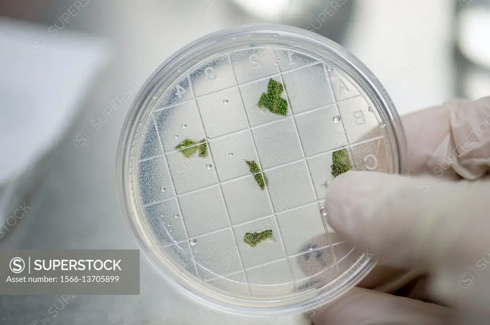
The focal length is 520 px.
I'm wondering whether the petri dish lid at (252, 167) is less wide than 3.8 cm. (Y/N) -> N.
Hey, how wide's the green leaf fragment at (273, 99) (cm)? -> The green leaf fragment at (273, 99): about 0.8 cm.
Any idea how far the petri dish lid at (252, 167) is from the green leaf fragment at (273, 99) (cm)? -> The distance is about 2.2 cm.
